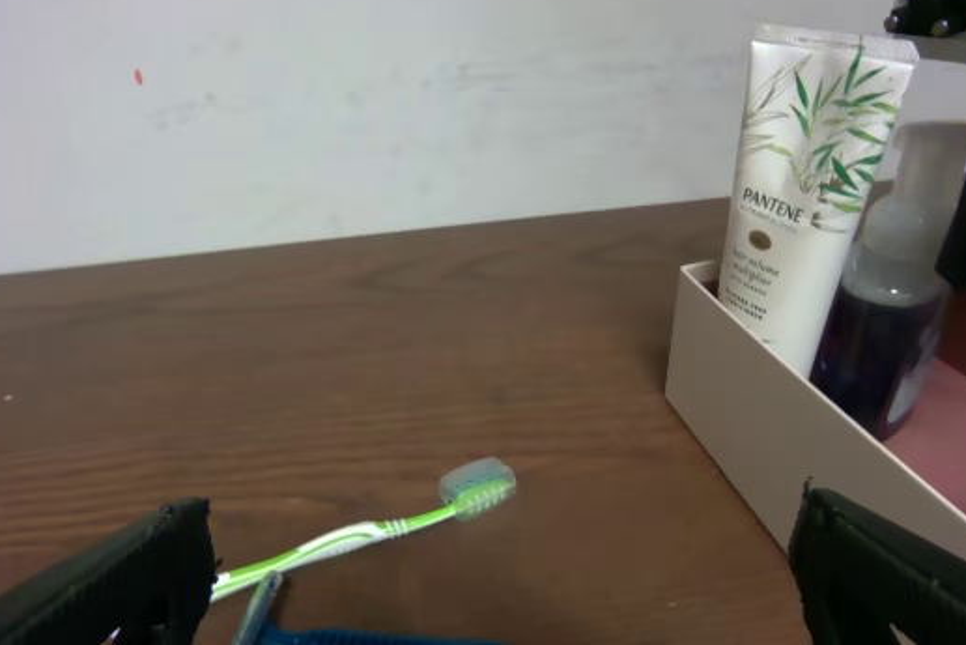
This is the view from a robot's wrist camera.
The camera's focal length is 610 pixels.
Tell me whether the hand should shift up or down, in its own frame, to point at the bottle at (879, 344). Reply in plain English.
In the tool frame, the vertical direction toward the bottle at (879, 344) is down.
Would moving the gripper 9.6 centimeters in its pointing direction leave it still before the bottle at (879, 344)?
Yep.
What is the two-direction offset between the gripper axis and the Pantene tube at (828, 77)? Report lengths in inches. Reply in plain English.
The alignment correction needed for the Pantene tube at (828, 77) in the gripper frame is 5.3 inches right and 2.0 inches up.
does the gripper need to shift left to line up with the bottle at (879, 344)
Nope.
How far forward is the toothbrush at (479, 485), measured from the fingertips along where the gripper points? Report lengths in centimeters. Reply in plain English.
Along the gripper's pointing direction, the toothbrush at (479, 485) lies ahead of the fingertips by 17.4 centimeters.
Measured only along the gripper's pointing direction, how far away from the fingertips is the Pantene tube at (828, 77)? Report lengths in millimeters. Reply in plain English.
For the fingertips to be even with the Pantene tube at (828, 77), the arm must advance 185 millimeters.
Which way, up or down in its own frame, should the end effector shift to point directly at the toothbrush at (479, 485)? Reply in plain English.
In the tool frame, the vertical direction toward the toothbrush at (479, 485) is down.
